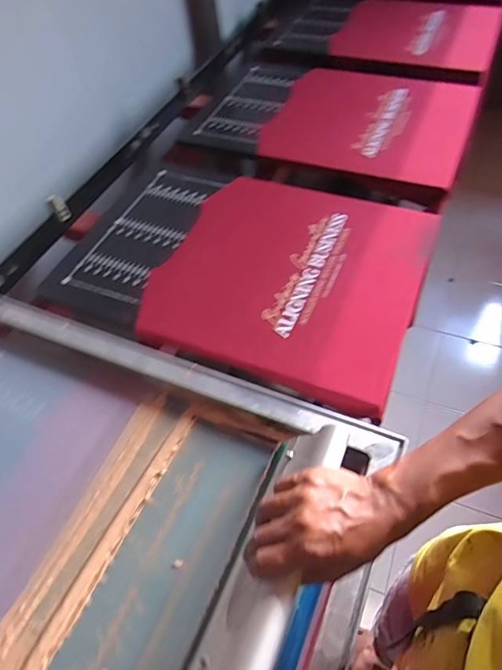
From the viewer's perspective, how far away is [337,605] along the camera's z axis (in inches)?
17.51

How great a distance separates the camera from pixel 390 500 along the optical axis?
15.27 inches

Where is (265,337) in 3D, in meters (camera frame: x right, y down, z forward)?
(0.022, 0.004, 0.671)

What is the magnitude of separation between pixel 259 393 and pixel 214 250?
0.288 m

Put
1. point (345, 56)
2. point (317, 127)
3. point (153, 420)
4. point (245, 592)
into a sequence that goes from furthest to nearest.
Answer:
1. point (345, 56)
2. point (317, 127)
3. point (153, 420)
4. point (245, 592)

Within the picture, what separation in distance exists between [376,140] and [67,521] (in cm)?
85.4

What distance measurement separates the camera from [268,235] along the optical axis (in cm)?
78.1

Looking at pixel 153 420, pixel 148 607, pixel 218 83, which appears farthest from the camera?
pixel 218 83

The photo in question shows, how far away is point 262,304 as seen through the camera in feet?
2.321

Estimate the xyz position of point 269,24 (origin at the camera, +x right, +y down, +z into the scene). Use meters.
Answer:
(0.052, -0.868, 1.249)

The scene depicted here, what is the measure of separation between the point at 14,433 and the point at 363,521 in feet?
1.559

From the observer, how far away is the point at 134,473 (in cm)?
57.1

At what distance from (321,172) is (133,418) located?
0.616 meters

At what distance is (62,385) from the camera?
647 mm

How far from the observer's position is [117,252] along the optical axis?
0.803 metres

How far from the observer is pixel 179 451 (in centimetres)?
58.1

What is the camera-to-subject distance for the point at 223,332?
26.43 inches

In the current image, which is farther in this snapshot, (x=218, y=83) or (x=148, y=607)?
(x=218, y=83)

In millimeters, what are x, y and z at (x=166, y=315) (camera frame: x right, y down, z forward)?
(-129, -30, 700)

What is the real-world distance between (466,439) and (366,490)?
0.328 ft

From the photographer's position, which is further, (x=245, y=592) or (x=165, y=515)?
(x=165, y=515)

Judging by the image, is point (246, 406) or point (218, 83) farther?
point (218, 83)

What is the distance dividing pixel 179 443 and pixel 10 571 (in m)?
0.235
